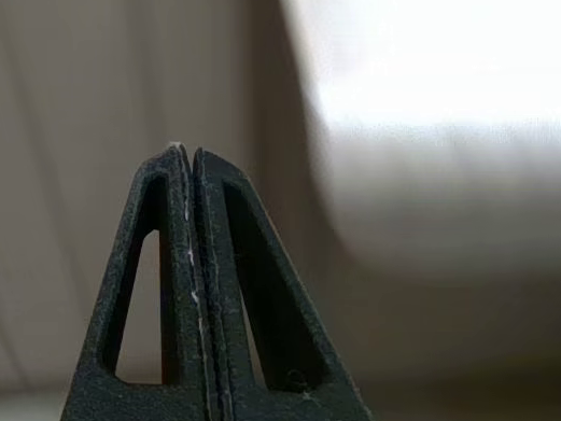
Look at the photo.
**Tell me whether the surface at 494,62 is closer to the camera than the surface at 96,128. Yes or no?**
yes

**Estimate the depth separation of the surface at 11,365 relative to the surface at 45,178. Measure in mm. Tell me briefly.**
Just about 337 millimetres.

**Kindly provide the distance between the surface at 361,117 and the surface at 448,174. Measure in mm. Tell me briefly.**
I get 40 millimetres.

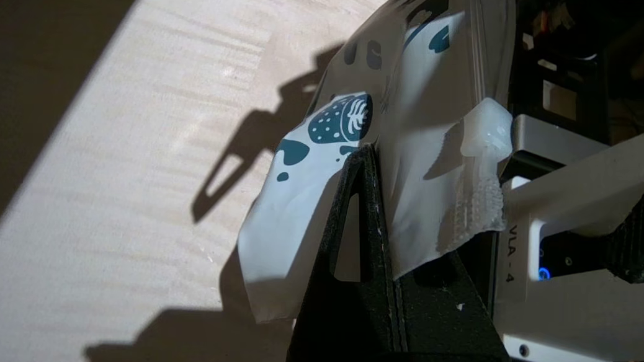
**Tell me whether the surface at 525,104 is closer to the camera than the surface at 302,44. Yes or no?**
no

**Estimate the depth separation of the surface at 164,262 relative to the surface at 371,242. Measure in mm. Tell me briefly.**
Just about 117 millimetres.

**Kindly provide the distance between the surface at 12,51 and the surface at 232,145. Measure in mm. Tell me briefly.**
I get 120 millimetres.

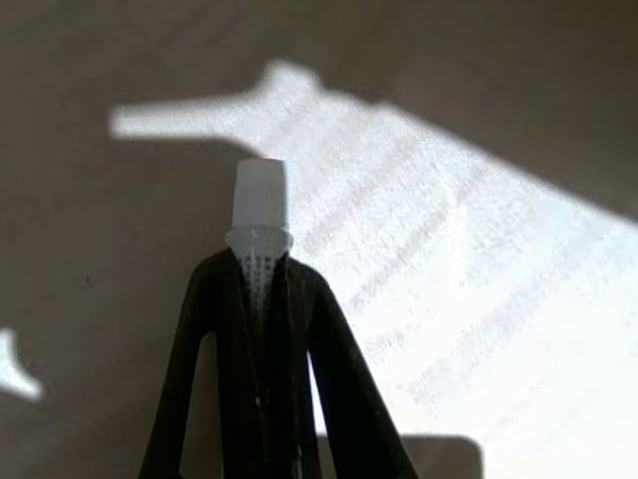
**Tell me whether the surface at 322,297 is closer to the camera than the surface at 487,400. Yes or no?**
yes

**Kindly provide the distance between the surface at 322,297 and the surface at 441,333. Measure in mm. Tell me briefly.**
I get 34 millimetres.

